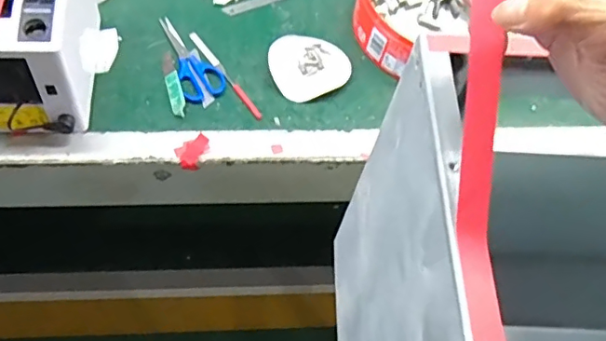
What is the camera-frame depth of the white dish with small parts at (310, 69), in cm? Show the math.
Opposite edges: (268, 68), (352, 68)
True size across the view: about 11.7 cm
Size in the image = 352 - 268 = 84 px
Focal length: about 530 px
Depth = focal length * true size / size in the image = 530 * 11.7 / 84 = 73.8 cm
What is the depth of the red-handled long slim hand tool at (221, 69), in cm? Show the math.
Opposite edges: (190, 33), (261, 118)
True size across the view: about 15.3 cm
Size in the image = sqrt((261 - 190)^2 + (118 - 33)^2) = 111 px
Depth = focal length * true size / size in the image = 530 * 15.3 / 111 = 73.1 cm
